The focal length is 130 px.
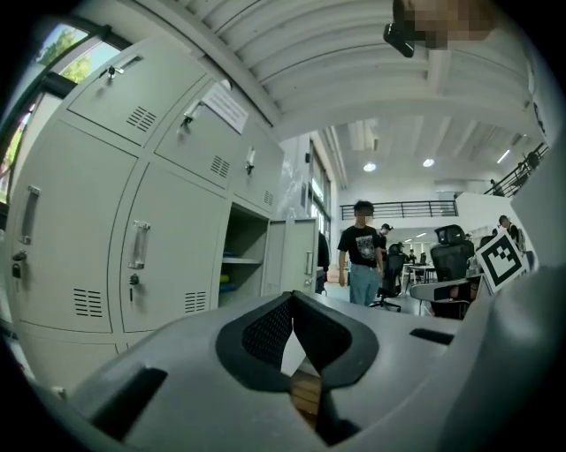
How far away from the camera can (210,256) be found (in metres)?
0.385

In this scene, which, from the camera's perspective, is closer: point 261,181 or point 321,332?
point 321,332

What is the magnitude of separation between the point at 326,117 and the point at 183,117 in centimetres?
148.2

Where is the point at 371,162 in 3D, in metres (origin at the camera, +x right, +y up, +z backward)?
(3.537, 2.641, -4.708)

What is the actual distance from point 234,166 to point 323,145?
15.118 feet

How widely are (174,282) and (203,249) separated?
0.413 ft

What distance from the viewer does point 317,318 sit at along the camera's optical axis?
74mm

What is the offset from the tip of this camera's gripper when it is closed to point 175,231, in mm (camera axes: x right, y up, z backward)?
(-302, 39, -185)

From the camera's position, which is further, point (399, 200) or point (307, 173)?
point (399, 200)

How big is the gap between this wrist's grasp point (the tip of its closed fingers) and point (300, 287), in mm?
465

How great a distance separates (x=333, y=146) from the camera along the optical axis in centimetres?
433.1

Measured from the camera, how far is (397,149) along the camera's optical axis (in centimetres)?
362.7

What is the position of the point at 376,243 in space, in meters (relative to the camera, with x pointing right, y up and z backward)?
(0.979, -0.187, -1.300)

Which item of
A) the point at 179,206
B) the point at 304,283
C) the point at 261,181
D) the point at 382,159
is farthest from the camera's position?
the point at 382,159

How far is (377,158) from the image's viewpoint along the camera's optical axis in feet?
14.440

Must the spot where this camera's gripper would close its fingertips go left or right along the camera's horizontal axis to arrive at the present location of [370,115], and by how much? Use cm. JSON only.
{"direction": "right", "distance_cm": 86.8}

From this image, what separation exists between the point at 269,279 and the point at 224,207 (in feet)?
1.279

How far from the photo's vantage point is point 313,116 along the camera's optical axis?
122.6 centimetres

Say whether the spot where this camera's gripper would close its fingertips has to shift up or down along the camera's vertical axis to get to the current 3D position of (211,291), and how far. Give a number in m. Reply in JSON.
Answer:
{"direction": "down", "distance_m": 0.160}

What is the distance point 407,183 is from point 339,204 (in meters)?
3.406

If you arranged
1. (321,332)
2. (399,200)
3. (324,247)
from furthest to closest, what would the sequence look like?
(399,200) → (324,247) → (321,332)

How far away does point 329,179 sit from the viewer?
592.9 cm

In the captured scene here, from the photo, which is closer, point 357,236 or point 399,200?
point 357,236

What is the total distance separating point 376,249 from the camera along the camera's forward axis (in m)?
1.309

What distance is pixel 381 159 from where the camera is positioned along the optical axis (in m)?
4.372

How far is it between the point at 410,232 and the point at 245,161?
22.223 ft

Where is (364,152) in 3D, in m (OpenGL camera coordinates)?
(2.977, 2.830, -4.300)
